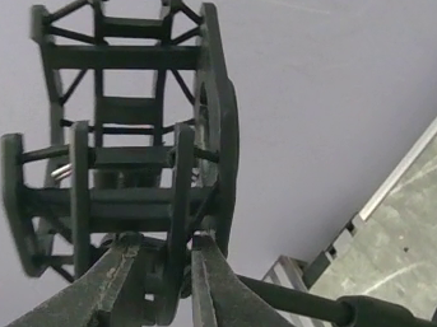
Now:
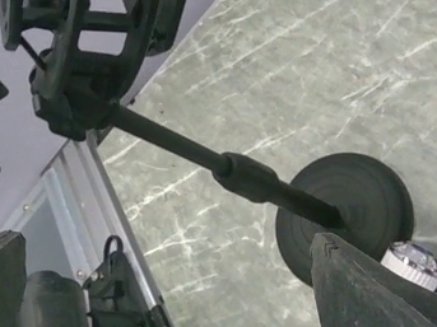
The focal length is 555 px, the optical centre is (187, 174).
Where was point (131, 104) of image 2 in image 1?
[348, 233]
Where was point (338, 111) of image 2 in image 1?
out of view
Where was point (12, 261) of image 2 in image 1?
on the gripper
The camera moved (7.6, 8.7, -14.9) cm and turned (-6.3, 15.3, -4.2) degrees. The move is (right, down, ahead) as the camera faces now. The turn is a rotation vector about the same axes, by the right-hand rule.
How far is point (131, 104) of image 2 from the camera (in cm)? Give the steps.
In image 1: (348, 233)
Lens distortion: small
With the camera's turn undone = (348, 233) rotated by (6.3, -15.3, 4.2) degrees = (193, 176)
Disparity in y = 176 − 104 = 72 px
Pixels from centre = 176 − 174 = 2 px
Depth = (focal length × move down − pixels from centre × move ahead) ÷ disparity = (555 × 8.7 − 2 × (-14.9)) ÷ 72 = (4828.5 − (-29.8)) ÷ 72 = 4858.3 ÷ 72 = 67.5 cm
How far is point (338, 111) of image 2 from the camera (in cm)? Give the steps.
In image 1: out of view, so can't triangulate
Depth ≈ 46.4 cm
